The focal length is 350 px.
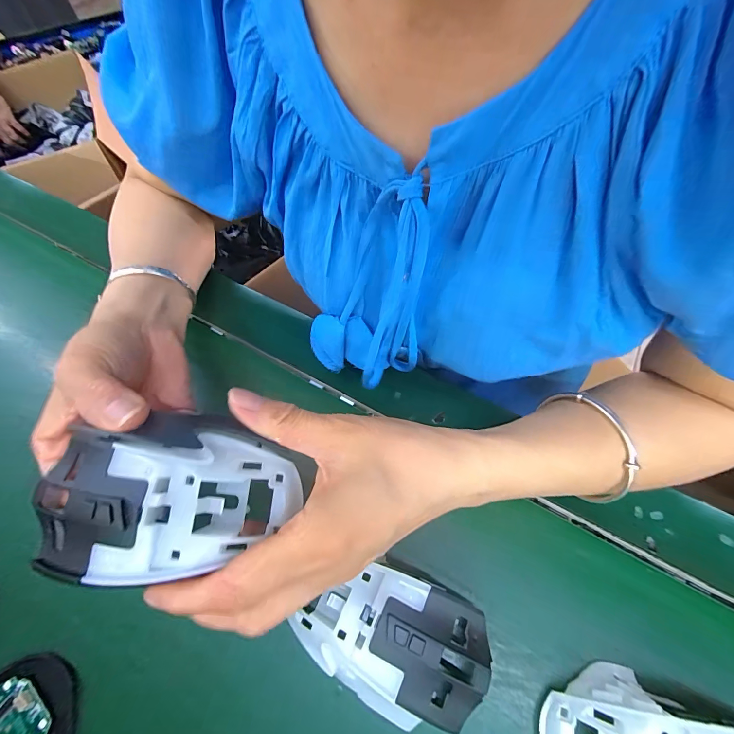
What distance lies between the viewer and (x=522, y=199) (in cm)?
14.9

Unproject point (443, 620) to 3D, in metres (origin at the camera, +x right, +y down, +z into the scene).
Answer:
(0.040, 0.133, 0.184)

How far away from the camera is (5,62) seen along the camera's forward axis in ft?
3.775

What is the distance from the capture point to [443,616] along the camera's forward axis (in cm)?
18.5

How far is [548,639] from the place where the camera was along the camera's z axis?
20.1 cm

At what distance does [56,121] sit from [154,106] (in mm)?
1213

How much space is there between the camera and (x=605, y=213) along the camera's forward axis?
5.37 inches

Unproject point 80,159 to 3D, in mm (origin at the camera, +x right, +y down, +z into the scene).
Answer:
(-715, -516, 881)

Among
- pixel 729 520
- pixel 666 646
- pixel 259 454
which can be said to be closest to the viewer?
pixel 259 454

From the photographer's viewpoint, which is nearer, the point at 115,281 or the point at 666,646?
the point at 666,646

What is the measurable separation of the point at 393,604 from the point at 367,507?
7.5 centimetres

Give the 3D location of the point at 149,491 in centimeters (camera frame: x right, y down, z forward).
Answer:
(-8.7, 5.0, 14.1)

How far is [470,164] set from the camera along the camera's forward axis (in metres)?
0.154

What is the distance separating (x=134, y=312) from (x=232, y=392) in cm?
11.4

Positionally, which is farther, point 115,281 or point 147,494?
point 115,281

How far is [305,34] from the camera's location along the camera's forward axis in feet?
0.511

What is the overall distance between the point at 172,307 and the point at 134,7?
170 millimetres

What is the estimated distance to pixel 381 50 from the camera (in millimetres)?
146

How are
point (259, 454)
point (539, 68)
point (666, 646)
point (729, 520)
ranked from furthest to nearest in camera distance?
point (729, 520) > point (666, 646) > point (259, 454) > point (539, 68)

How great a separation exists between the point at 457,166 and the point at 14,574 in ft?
1.170

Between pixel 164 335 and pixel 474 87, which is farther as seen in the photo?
pixel 164 335

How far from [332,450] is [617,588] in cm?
19.6

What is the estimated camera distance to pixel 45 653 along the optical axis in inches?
8.05
